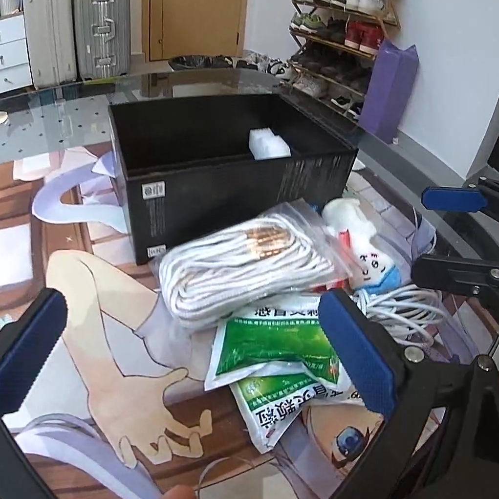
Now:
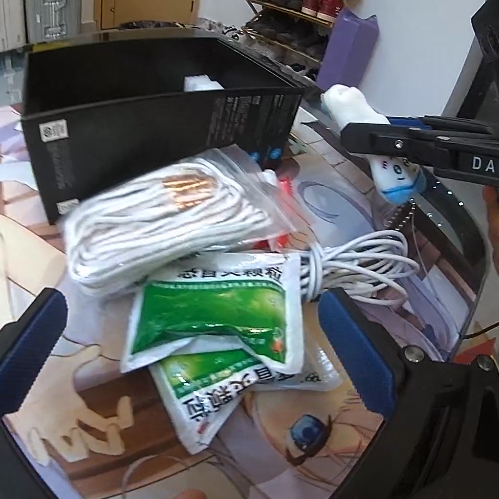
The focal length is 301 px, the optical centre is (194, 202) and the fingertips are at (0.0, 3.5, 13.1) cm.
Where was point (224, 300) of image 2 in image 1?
[292, 334]
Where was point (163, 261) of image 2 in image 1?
[248, 300]
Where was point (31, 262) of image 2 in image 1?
[122, 298]
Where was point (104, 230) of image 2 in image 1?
[196, 273]
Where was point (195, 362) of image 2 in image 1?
[266, 382]
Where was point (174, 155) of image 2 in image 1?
[253, 209]
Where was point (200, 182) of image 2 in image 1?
[277, 234]
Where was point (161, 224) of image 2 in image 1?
[246, 270]
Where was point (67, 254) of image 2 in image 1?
[164, 293]
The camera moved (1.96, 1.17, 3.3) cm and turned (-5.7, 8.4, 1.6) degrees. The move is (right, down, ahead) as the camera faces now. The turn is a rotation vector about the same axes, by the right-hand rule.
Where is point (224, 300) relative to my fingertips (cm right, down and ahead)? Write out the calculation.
Same point in image 1: (292, 334)
Lens distortion: too large to triangulate
Estimated depth ≈ 12.3 cm
Right of the camera ≈ 1.3 cm
Down from the camera ≈ 4.2 cm
Offset = (right, down, depth) - fingertips = (1.3, 4.2, 12.3) - (0.0, 3.5, 13.1) = (1.3, 0.7, -0.8) cm
Between the fingers? yes
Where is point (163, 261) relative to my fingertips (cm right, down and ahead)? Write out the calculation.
Same point in image 1: (248, 300)
Lens distortion: small
Without the rotation = (248, 300) rotated by (5.7, -8.4, -1.6) degrees = (205, 266)
Shift in x = 205 - 163 = 42 px
Pixels from centre = 205 - 194 = 11 px
Depth = (focal length × move right - pixels from centre × move ahead) / shift = (301 × 1.96 - 11 × 3.3) / 42 = (589.96 - 36.3) / 42 = 553.66 / 42 = 13.2 cm
Right of the camera = (x - centre x) × depth / focal length = (163 - 194) × 13.2 / 301 = -1.4 cm
Down from the camera = (y - centre y) × depth / focal length = (261 - 202) × 13.2 / 301 = 2.6 cm
Offset = (right, down, depth) - fingertips = (-1.4, 2.6, 13.2) - (0.0, 3.5, 13.1) = (-1.4, -0.9, 0.1) cm
Between the fingers? yes
